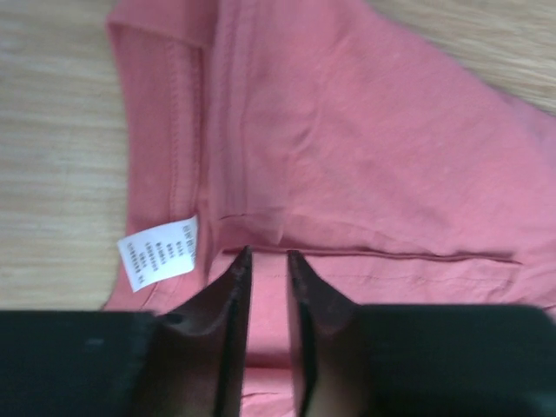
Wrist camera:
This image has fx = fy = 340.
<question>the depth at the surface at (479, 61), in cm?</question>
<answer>15.2 centimeters.</answer>
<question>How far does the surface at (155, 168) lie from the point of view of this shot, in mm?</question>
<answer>140 millimeters.</answer>
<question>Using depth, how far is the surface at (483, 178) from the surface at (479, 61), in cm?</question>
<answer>5.9 centimeters.</answer>
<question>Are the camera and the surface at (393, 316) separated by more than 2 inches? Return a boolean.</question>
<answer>False</answer>
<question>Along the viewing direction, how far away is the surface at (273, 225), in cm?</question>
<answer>16.1 centimeters.</answer>
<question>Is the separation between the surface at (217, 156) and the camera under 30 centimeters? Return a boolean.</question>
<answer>True</answer>
